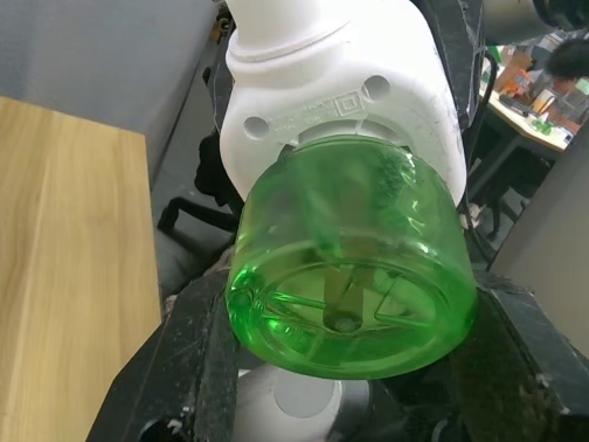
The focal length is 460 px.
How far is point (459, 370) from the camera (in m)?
0.08
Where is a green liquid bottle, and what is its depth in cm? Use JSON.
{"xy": [351, 285], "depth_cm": 7.3}
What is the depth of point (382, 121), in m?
0.09
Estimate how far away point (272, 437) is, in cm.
36.7
